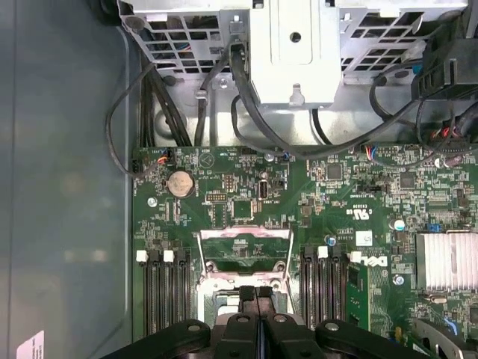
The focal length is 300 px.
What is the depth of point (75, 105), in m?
0.160
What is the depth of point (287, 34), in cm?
15.8
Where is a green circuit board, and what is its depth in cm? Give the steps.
Location: (342, 200)
Edges: (133, 242), (416, 246)
Size in the image = sqrt((416 - 133)^2 + (246 - 242)^2) = 283 px
Physical size ≈ 22.5 cm
Depth = focal length * physical size / size in the image = 300 * 22.5 / 283 = 23.9 cm
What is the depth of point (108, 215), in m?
0.203
